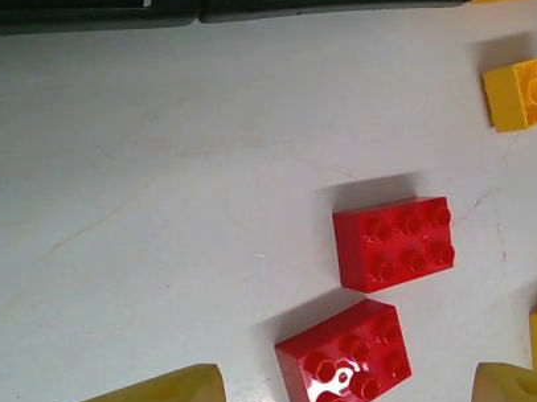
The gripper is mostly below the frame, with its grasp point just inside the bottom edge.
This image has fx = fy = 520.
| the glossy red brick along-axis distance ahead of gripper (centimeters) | 8.1 |
